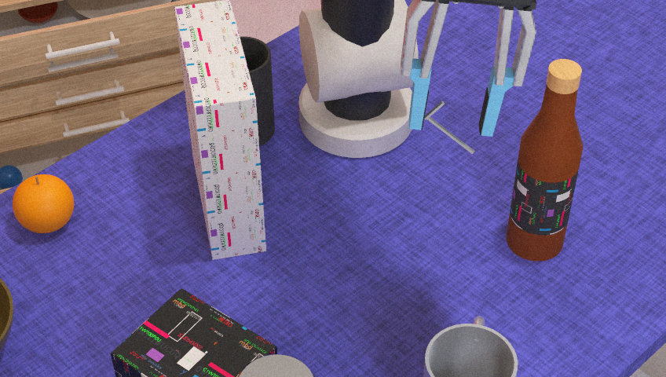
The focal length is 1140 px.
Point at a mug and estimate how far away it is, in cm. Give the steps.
Location: (470, 353)
Endpoints: (427, 346), (511, 346)
Apparent size = 511 − 427 = 84 px
True size ≈ 7.2 cm
Depth = focal length × true size / apparent size = 1140 × 7.2 / 84 = 97.7 cm
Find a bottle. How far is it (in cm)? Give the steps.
Location: (547, 169)
Endpoints: (519, 153), (579, 165)
Apparent size = √((579 − 519)² + (165 − 153)²) = 61 px
True size ≈ 5.8 cm
Depth = focal length × true size / apparent size = 1140 × 5.8 / 61 = 108.4 cm
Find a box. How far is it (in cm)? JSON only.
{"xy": [222, 127], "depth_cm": 106.2}
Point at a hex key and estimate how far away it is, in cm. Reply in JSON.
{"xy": [428, 117], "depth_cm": 94.2}
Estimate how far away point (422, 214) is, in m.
1.23
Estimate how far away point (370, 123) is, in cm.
128.3
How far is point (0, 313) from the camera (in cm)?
110.9
